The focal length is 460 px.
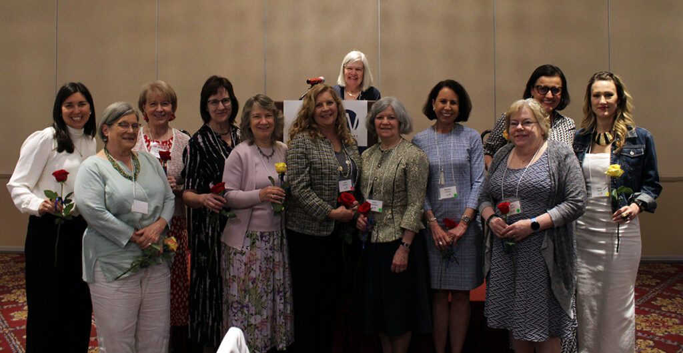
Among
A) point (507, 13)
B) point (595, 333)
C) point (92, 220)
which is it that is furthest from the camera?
point (507, 13)

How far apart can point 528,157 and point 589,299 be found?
0.98 meters

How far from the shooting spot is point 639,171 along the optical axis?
2.70m

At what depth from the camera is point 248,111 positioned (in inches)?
107

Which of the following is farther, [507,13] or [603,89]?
[507,13]

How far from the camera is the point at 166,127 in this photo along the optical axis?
3.18 meters

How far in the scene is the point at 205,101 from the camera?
2.90m

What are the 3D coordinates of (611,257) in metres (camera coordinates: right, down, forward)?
(1.56, 0.47, 2.65)

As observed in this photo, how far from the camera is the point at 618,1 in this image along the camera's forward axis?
5875mm

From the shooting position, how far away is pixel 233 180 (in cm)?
268

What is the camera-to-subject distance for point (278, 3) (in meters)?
6.23

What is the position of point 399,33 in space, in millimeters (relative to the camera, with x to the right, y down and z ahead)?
(779, -1905, 6098)

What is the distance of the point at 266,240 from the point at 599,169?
2.00 m

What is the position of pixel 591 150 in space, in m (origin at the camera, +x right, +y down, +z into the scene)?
(1.52, -0.16, 2.77)

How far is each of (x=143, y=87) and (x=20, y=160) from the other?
0.88 meters

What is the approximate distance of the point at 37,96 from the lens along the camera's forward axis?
664cm

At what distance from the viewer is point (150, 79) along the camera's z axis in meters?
6.50

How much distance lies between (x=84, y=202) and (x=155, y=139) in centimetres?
96

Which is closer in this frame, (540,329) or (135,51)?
(540,329)

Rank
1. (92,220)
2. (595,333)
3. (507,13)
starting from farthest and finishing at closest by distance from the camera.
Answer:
(507,13) > (595,333) > (92,220)

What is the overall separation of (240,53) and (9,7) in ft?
11.5

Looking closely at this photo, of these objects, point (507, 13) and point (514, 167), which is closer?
point (514, 167)

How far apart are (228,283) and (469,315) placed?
1476 mm
